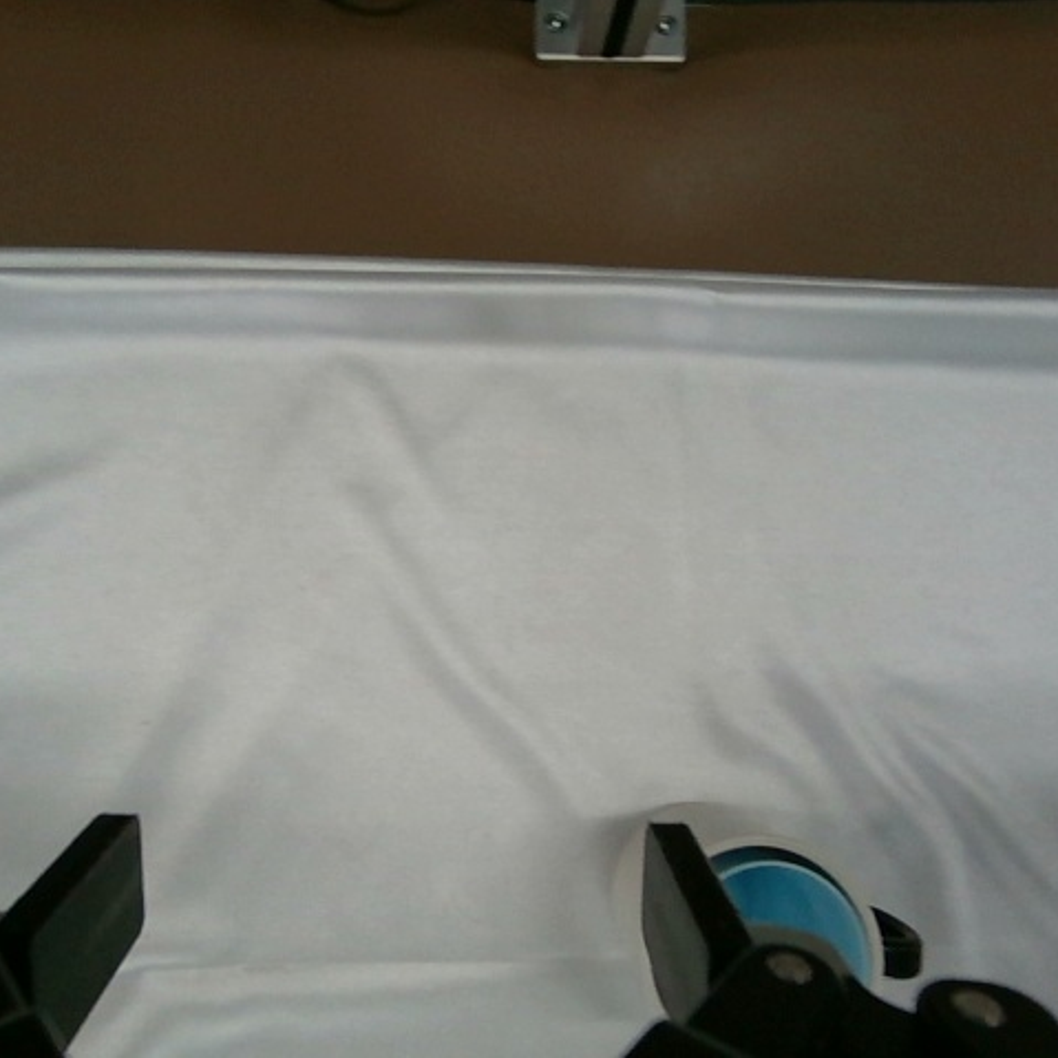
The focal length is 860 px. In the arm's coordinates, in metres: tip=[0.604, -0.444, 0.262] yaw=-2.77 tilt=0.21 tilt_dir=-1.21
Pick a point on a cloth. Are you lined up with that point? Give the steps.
Cloth: at (385, 577)
Spot straight below the gripper: (429, 728)
Gap right in the image ≈ -0.021 m
Gap up in the image ≈ 0.076 m
Image right, in the arm's axes = (cos(yaw), sin(yaw)) = (cos(-2.77), sin(-2.77)) = (-0.932, -0.363)
Image up, in the arm's axes = (-sin(yaw), cos(yaw)) = (0.363, -0.932)
Move = gap right * image right + gap up * image up = -0.021 * (-0.932, -0.363) + 0.076 * (0.363, -0.932) = (0.047, -0.063) m
Goal = tip + move = (0.604, -0.444) + (0.047, -0.063) = (0.651, -0.507) m
Distance to move = sqrt(0.047^2 + (-0.063)^2) = 0.079 m
Lined up (within 0.02 m)? 0.079 >= 0.02, so no
